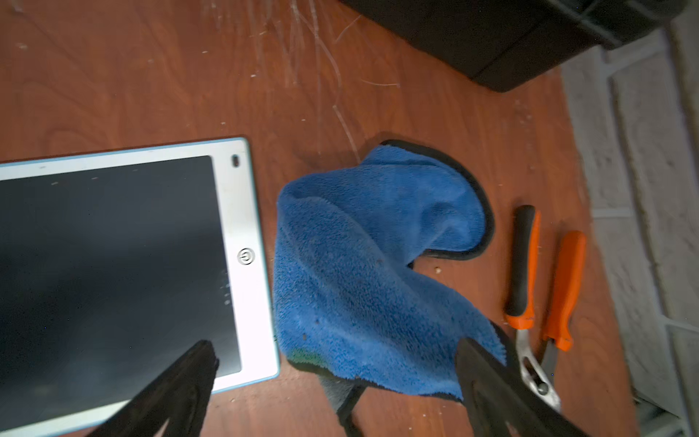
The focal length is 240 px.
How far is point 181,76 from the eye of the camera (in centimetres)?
20.4

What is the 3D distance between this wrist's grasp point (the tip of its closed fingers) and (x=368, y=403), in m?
0.165

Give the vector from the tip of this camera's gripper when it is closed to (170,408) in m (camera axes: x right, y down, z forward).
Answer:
(-0.050, 0.001, -0.024)

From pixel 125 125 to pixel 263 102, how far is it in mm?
108

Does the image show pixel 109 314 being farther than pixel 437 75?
No

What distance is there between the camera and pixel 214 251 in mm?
200

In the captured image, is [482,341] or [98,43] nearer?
[482,341]

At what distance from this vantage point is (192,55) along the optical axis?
206 mm

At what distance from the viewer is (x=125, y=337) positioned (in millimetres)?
186

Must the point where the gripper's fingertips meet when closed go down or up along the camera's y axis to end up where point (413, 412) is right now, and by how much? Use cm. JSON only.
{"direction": "down", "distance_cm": 11.8}

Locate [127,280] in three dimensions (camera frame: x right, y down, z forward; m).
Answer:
(-0.164, 0.046, 0.188)

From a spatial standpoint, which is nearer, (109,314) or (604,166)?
(109,314)

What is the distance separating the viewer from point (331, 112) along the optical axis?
22.6cm

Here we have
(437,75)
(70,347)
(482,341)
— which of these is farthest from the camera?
(437,75)

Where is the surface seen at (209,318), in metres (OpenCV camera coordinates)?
(-0.106, 0.077, 0.197)

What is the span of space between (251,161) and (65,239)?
14.4 cm

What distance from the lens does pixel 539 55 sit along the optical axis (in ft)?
0.638

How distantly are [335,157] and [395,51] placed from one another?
11.5 centimetres

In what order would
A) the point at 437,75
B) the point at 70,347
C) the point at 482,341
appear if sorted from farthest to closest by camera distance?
the point at 437,75 → the point at 70,347 → the point at 482,341

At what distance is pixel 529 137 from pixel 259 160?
28.2cm

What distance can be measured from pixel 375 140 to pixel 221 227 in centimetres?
15.4

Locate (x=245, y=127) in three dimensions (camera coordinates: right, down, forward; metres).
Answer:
(-0.083, -0.072, 0.211)

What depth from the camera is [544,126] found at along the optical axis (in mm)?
269

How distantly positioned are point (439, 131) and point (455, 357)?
8.06 inches

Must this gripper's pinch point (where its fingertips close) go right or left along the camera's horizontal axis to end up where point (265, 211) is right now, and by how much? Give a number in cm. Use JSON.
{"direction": "left", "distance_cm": 6.6}

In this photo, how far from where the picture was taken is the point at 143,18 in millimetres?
201

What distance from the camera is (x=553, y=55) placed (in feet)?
0.625
